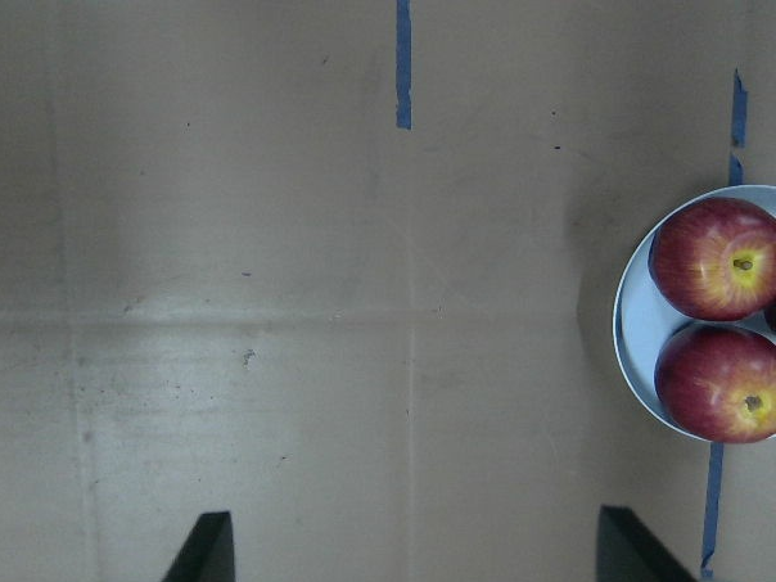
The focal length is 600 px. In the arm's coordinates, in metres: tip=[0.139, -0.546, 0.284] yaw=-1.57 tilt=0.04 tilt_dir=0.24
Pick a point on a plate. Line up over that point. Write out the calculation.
Plate: at (645, 320)
Going straight down, the gripper lands at: (389, 360)
Offset right in the picture ≈ 0.184 m
Offset up in the picture ≈ 0.027 m
Picture right, in the arm's axes = (cos(yaw), sin(yaw)) = (cos(-1.57), sin(-1.57)) = (0.001, -1.000)
Picture up, in the arm's axes = (-sin(yaw), cos(yaw)) = (1.000, 0.001)
Move = offset right × picture right + offset up × picture up = 0.184 × (0.001, -1.000) + 0.027 × (1.000, 0.001) = (0.027, -0.184) m
Target = tip + move = (0.139, -0.546) + (0.027, -0.184) = (0.166, -0.730) m
Length of the move = √(0.027² + (-0.184)²) = 0.186 m
Lined up already (within 0.02 m)? 0.186 ≥ 0.02, so no
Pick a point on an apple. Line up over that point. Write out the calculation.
Apple: at (712, 264)
Going straight down, the gripper lands at: (389, 360)
Offset right in the picture ≈ 0.196 m
Offset up in the picture ≈ 0.066 m
Picture right, in the arm's axes = (cos(yaw), sin(yaw)) = (cos(-1.57), sin(-1.57)) = (0.001, -1.000)
Picture up, in the arm's axes = (-sin(yaw), cos(yaw)) = (1.000, 0.001)
Move = offset right × picture right + offset up × picture up = 0.196 × (0.001, -1.000) + 0.066 × (1.000, 0.001) = (0.066, -0.196) m
Target = tip + move = (0.139, -0.546) + (0.066, -0.196) = (0.205, -0.742) m
Length of the move = √(0.066² + (-0.196)²) = 0.207 m
Lined up already (within 0.02 m)? 0.207 ≥ 0.02, so no
